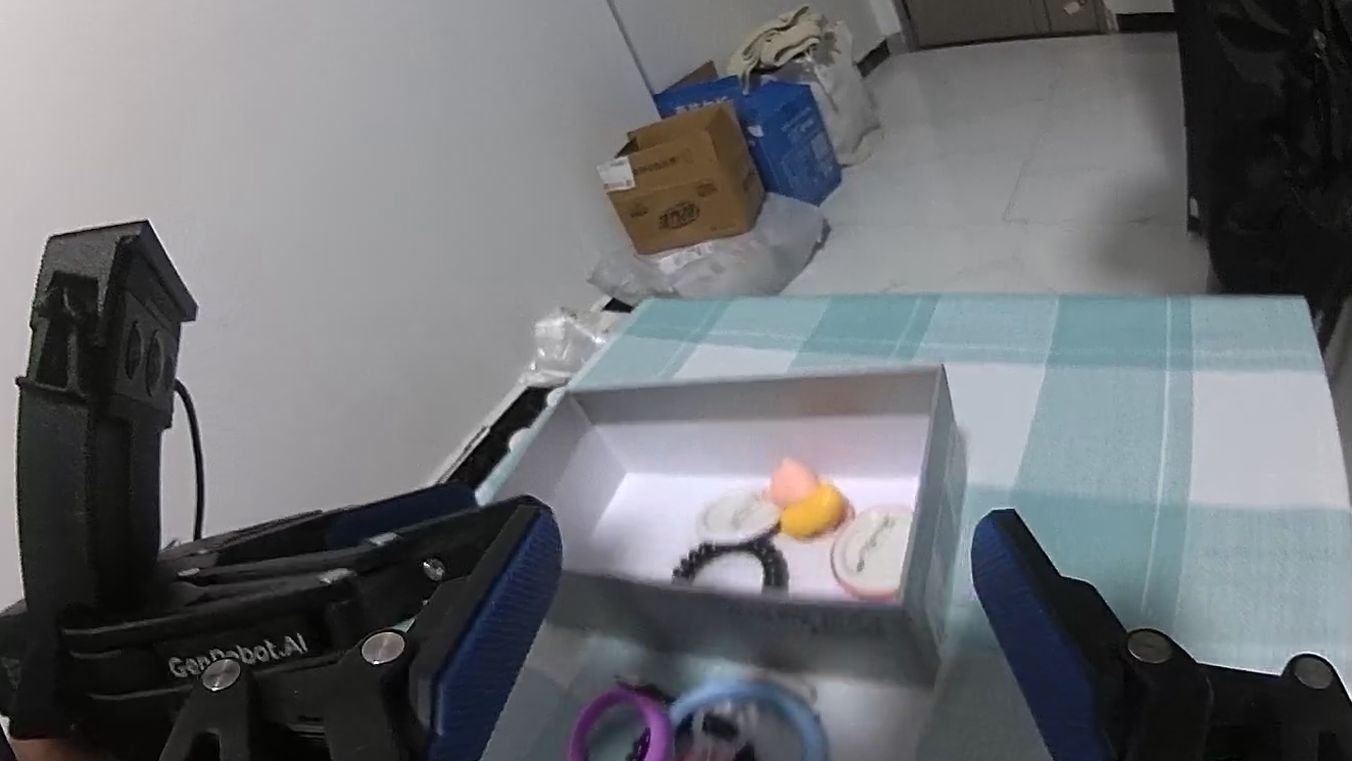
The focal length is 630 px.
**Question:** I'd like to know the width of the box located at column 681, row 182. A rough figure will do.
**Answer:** ~285 millimetres.

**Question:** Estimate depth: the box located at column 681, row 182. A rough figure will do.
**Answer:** ~1158 millimetres.

